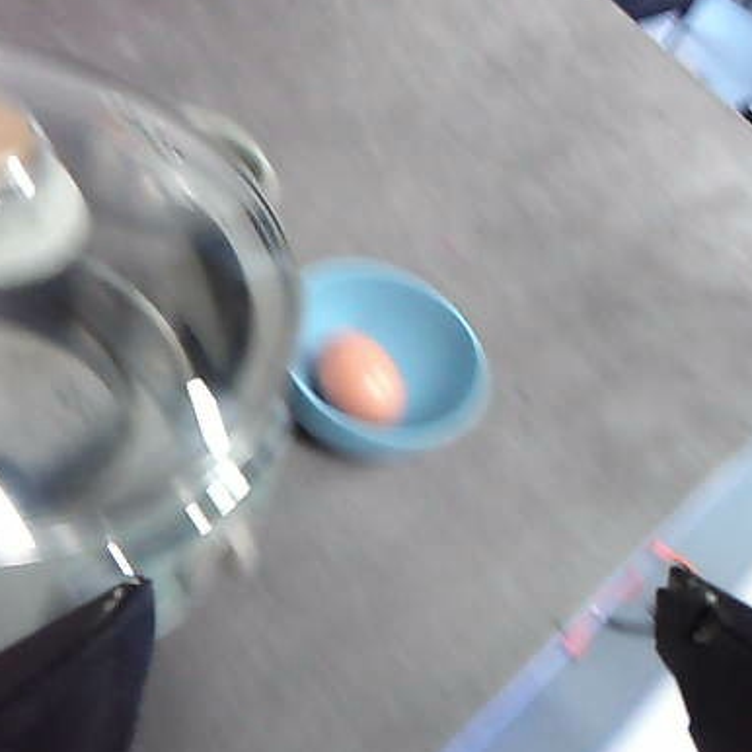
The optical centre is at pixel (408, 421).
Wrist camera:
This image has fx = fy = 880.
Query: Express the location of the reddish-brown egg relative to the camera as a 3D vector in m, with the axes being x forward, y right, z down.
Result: [0.479, -0.025, -0.026]
